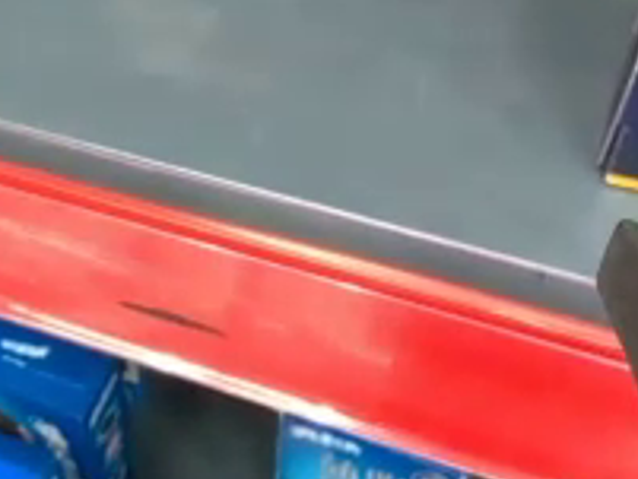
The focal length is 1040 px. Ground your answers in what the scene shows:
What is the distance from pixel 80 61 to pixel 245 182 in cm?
6.4

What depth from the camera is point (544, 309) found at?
23.9cm

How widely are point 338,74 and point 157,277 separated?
7.3cm

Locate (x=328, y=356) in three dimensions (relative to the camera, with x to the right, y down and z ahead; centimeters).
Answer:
(0.1, 2.8, 24.8)

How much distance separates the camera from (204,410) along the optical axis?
64.9 cm

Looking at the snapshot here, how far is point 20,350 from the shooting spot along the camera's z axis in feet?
1.75

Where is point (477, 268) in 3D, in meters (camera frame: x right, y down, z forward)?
(0.034, 0.007, 0.238)

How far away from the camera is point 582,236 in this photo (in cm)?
24.4

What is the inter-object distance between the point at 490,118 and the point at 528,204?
0.100ft

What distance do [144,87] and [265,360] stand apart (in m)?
0.08

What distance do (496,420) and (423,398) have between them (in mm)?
17

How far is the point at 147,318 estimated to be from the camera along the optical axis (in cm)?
25.5

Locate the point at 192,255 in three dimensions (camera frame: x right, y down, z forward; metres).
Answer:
(-0.031, 0.004, 0.246)

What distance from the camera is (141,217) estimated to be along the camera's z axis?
247 millimetres

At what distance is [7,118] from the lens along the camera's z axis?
0.26 meters

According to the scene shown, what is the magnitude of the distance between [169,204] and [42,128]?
0.125 feet

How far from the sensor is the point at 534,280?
0.776 feet

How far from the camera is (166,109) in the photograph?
0.26 metres
